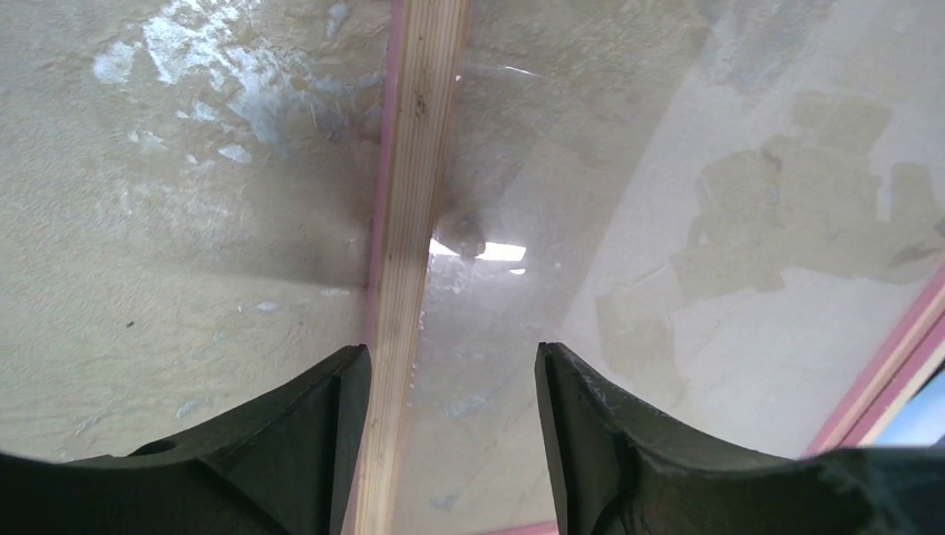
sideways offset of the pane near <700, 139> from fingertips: Right: 8.9 centimetres.
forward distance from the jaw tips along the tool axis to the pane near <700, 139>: 7.3 centimetres.
